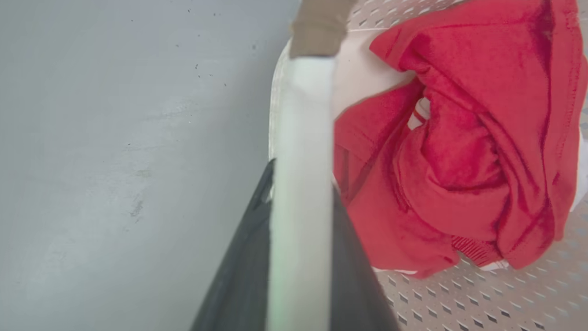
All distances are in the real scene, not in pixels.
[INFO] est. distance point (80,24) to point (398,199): 35.5 cm.
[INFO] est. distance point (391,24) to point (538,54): 10.3 cm.
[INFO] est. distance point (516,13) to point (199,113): 30.0 cm.
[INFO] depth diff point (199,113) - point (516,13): 14.0 cm.
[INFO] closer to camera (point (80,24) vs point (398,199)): Point (398,199).
